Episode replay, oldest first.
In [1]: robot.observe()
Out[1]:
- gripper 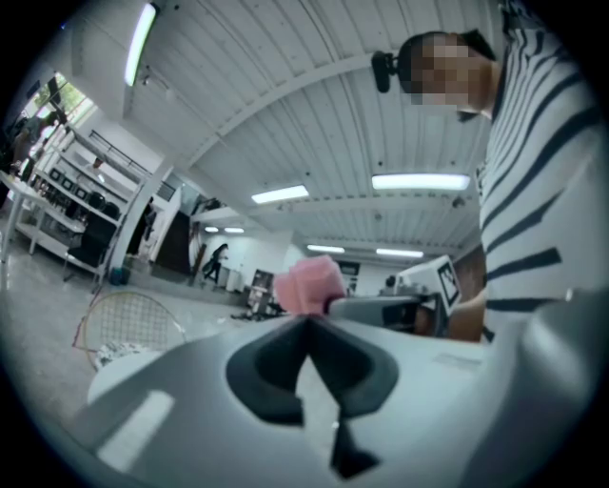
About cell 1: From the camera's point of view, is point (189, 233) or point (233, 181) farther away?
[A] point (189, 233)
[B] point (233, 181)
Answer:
[A] point (189, 233)
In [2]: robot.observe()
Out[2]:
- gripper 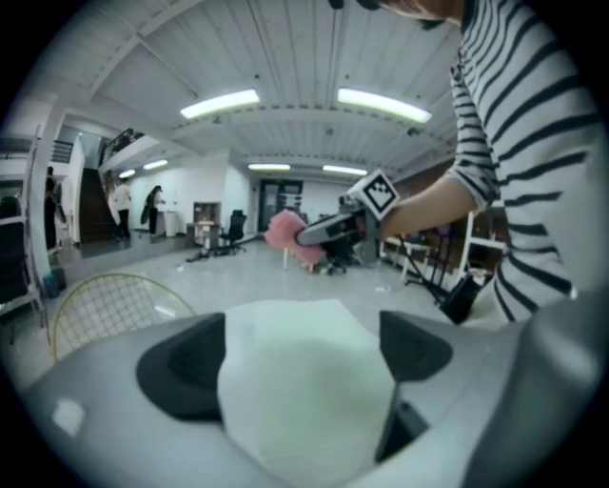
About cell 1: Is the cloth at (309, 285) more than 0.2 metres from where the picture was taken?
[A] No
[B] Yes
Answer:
[A] No
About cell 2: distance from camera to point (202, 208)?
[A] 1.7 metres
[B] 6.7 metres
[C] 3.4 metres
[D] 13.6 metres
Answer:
[C] 3.4 metres
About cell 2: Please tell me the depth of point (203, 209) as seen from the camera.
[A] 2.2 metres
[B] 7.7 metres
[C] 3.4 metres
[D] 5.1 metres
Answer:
[C] 3.4 metres
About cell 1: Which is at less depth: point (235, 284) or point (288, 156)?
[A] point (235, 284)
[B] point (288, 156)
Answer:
[B] point (288, 156)
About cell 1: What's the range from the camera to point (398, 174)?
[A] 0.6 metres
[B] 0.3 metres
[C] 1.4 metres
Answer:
[C] 1.4 metres
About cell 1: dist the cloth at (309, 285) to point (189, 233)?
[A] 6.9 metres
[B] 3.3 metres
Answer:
[A] 6.9 metres
